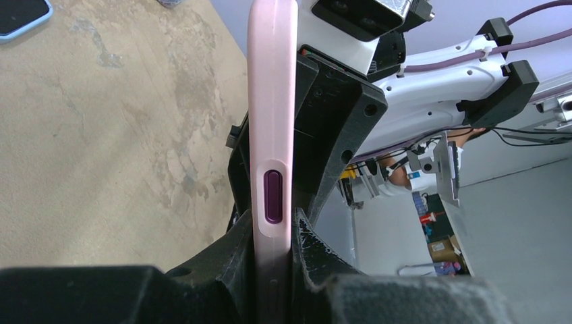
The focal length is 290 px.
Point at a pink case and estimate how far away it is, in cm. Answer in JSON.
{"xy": [272, 23], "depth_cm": 7.1}
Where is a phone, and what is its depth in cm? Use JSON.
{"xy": [24, 18], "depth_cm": 24.2}
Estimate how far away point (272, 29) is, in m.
0.07
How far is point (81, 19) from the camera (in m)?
0.30
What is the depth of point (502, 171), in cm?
299.6
